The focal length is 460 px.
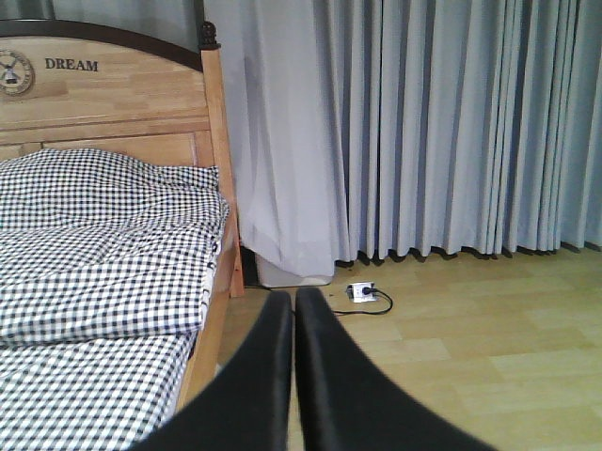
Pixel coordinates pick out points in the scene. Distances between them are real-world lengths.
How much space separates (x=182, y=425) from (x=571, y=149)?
7.930ft

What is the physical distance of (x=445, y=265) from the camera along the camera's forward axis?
2201mm

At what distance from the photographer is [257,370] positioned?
80mm

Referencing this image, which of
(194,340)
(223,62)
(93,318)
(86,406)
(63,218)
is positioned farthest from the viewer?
(223,62)

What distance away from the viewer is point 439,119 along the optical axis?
2056 millimetres

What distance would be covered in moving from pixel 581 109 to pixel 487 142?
420 millimetres

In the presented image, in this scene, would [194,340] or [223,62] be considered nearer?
[194,340]

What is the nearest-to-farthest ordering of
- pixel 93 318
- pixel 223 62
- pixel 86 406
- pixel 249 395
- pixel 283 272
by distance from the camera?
1. pixel 249 395
2. pixel 86 406
3. pixel 93 318
4. pixel 223 62
5. pixel 283 272

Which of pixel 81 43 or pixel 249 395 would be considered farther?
pixel 81 43

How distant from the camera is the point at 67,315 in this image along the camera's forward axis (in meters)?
0.954

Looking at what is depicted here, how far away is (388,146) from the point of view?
6.719 ft

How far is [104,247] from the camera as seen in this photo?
46.38 inches

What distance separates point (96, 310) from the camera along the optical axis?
0.960 m

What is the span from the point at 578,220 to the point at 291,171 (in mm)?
1370

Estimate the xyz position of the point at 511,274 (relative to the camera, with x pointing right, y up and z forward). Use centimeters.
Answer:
(97.0, -30.6, 208.9)

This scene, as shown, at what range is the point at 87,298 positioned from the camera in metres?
0.980

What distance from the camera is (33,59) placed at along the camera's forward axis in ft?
5.545

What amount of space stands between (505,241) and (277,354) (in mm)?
2371

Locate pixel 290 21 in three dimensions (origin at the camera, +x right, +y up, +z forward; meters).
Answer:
(-0.007, 0.713, 1.809)

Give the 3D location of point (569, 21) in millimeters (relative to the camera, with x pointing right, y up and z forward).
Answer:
(1139, 762, 1937)

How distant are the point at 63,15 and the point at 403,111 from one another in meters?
1.392

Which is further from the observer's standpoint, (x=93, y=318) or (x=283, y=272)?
(x=283, y=272)

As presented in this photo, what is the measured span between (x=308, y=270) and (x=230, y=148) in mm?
615
